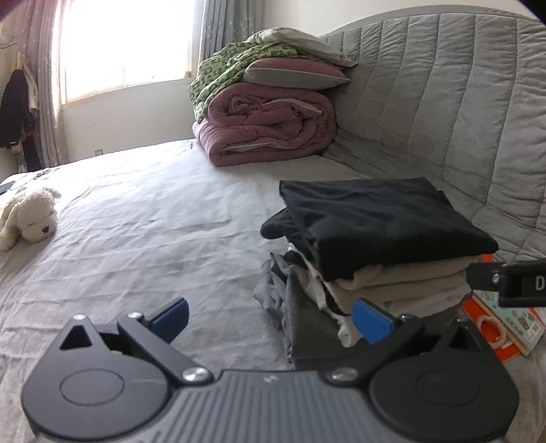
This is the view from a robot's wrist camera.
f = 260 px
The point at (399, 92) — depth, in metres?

Depth: 0.638 metres.

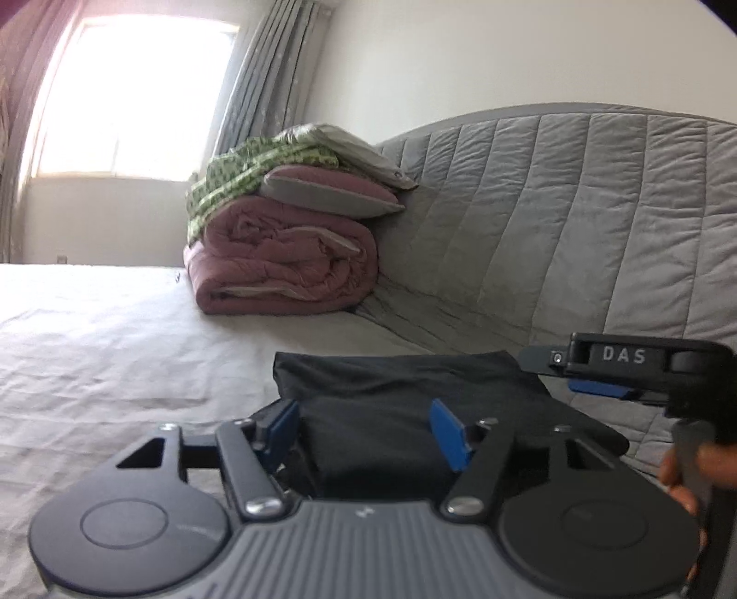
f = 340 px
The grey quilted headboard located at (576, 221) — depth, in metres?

Depth: 0.542 metres.

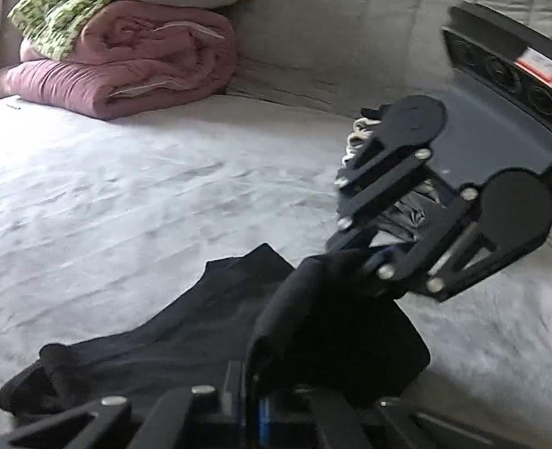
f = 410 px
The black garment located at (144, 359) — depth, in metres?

Depth: 0.259 metres.

